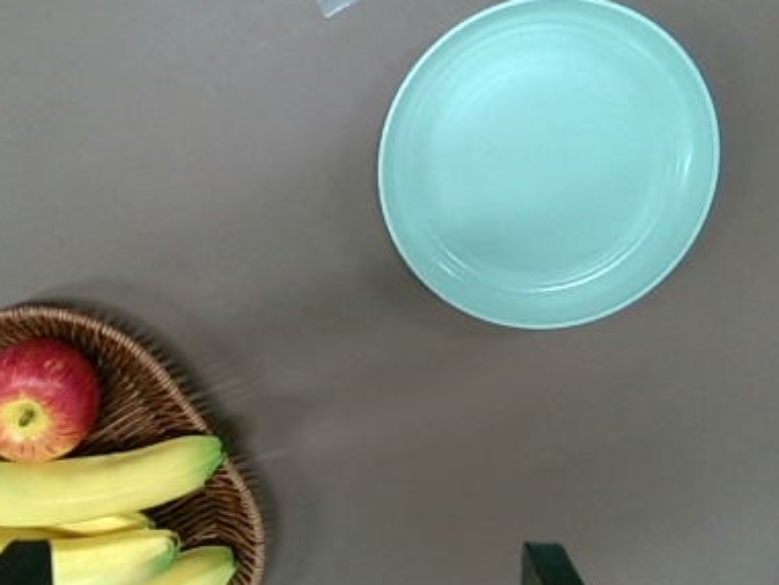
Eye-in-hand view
In the image, the sideways direction away from the wicker basket at (150,406) for the gripper is right.
Measured against the wicker basket at (150,406), the pale green plate at (548,154) falls to the right in the image.
best vertical move in the frame to get closer to the pale green plate at (548,154): up
The vertical direction in the picture that takes the wicker basket at (150,406) to the pale green plate at (548,154) is up.
